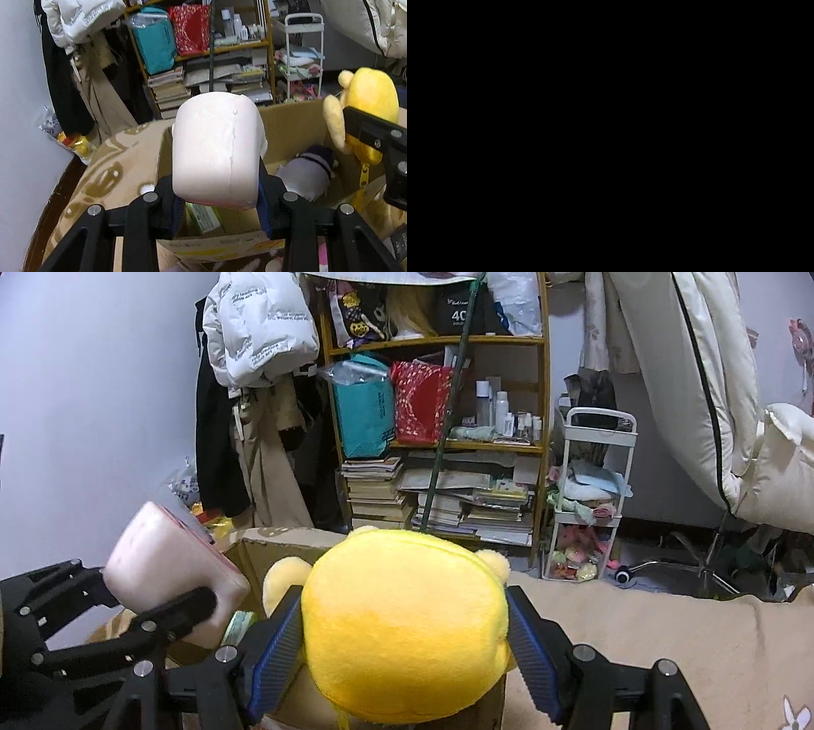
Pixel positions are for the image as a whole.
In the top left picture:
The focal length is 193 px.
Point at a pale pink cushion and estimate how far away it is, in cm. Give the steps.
Location: (217, 148)
Edge pixels: (210, 206), (224, 92)
Apparent span = sqrt((224 - 210)^2 + (206 - 92)^2) = 115 px
True span ≈ 5.3 cm
Distance = focal length * true span / apparent span = 193 * 5.3 / 115 = 8.9 cm
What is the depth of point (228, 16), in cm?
91.2
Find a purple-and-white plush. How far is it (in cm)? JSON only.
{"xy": [307, 173], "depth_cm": 21.0}
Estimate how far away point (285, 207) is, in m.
0.069
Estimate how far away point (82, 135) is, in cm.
81.5
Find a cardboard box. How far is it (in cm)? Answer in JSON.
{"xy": [294, 123], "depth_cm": 25.2}
